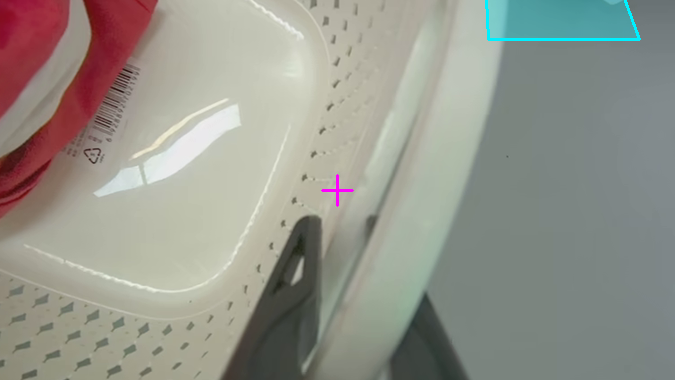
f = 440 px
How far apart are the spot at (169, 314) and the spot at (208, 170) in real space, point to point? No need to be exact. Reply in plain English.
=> Roughly 9 centimetres in a straight line.
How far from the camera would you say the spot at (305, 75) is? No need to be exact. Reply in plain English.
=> Maybe 27 centimetres.
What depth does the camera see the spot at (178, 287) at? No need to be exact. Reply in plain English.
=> 25 centimetres.
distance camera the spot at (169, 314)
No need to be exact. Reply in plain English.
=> Roughly 24 centimetres from the viewpoint.
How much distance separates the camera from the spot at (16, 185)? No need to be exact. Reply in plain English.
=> It's roughly 22 centimetres from the lens.
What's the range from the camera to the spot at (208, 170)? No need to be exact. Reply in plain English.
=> The camera is 26 centimetres from the spot at (208, 170).
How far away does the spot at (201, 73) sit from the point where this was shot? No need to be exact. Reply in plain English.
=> The spot at (201, 73) sits about 26 centimetres away.
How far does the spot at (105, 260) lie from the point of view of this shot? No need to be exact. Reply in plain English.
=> The depth is 25 centimetres.
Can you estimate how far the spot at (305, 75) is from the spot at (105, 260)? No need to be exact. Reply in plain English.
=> 16 centimetres
